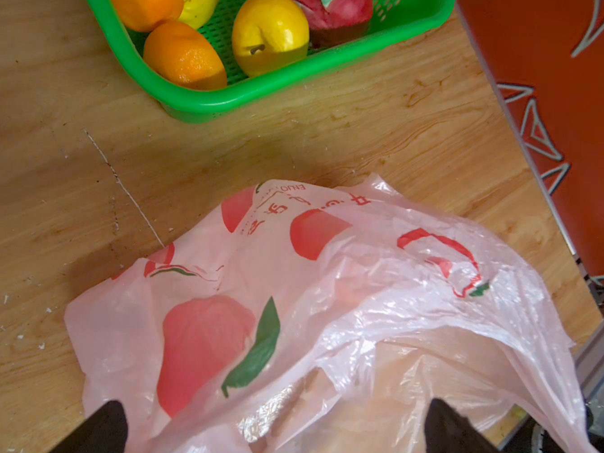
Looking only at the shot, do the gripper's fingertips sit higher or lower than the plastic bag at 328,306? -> lower
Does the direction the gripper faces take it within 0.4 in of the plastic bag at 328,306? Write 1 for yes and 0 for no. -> 0
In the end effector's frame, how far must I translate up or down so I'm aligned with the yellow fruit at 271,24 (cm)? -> up 13.1 cm
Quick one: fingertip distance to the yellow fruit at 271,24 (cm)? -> about 30.7 cm
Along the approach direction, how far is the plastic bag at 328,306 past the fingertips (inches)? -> about 2.1 in
